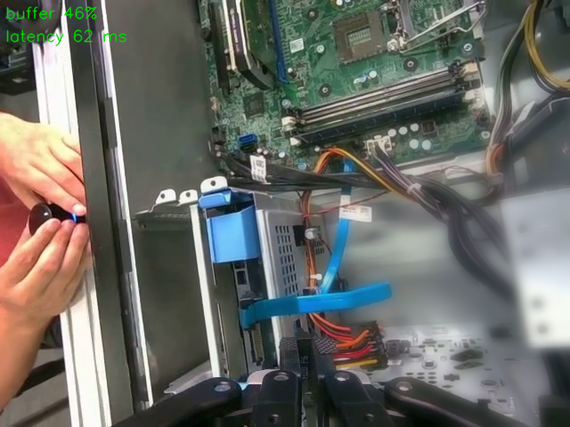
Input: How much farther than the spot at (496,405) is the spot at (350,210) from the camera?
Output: 3.5 inches.
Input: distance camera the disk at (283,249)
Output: 8.9 inches.
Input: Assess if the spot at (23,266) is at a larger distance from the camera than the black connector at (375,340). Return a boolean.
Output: True
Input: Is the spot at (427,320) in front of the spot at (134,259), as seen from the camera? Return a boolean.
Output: False
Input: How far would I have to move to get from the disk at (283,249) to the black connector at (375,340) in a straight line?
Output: 3.0 inches.
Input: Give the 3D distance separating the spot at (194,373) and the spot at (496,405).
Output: 7.2 inches.
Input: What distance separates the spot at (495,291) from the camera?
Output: 7.0 inches.
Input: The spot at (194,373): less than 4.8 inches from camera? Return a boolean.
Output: False
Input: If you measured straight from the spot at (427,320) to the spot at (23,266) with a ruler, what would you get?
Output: 16.9 inches.
